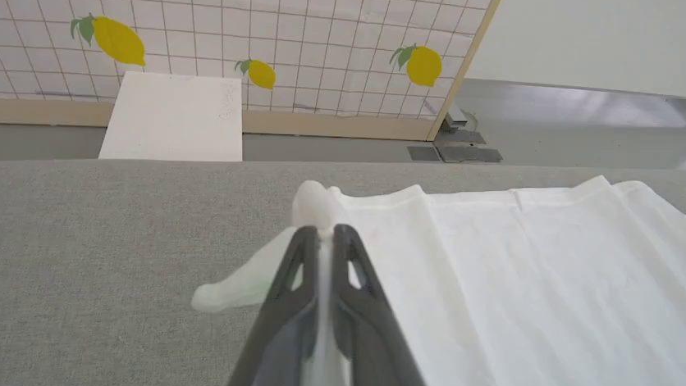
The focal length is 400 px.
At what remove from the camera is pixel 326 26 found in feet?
2.491

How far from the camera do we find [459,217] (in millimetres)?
354

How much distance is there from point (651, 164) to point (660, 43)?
331 millimetres

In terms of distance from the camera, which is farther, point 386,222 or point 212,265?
point 386,222

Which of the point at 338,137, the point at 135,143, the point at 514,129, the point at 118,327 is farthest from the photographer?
the point at 514,129

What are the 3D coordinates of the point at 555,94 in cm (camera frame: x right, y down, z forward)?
(67.2, -31.1, 133.2)

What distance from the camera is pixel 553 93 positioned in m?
1.332

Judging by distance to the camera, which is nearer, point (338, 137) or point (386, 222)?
point (386, 222)

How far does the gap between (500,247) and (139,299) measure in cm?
27.8

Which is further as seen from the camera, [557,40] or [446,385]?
[557,40]

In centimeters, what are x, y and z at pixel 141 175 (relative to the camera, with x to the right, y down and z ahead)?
(-17.0, -1.5, 32.7)

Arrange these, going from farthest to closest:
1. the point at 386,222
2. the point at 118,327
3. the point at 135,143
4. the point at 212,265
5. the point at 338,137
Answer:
1. the point at 338,137
2. the point at 135,143
3. the point at 386,222
4. the point at 212,265
5. the point at 118,327

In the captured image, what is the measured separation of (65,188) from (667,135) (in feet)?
5.333

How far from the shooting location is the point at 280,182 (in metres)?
0.352

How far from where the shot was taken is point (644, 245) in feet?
1.215

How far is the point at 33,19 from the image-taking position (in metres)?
0.642

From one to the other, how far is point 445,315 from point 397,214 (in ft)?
0.310

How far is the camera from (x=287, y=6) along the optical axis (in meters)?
0.718

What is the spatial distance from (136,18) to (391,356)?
2.578 ft

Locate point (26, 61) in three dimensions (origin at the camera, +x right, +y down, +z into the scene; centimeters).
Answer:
(-58.1, -24.5, 69.3)

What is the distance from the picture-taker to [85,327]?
0.230 m

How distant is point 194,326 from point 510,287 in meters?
0.231

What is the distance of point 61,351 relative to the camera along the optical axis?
8.58 inches
